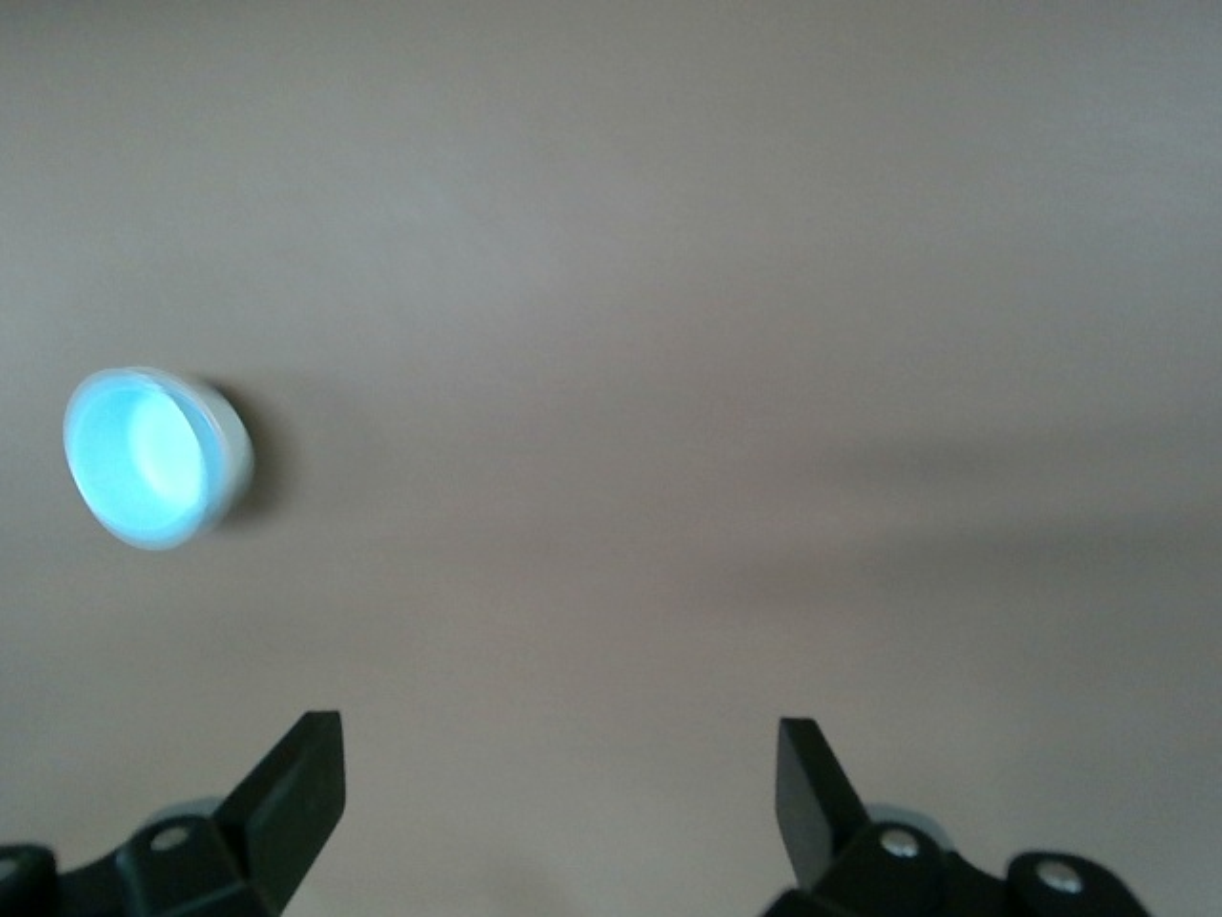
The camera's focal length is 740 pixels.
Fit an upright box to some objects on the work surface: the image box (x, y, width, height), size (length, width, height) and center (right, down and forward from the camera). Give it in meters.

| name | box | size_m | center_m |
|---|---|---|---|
| light blue cup | [63, 367, 191, 183] | [0.131, 0.126, 0.051] | [-0.344, -0.004, 0.567] |

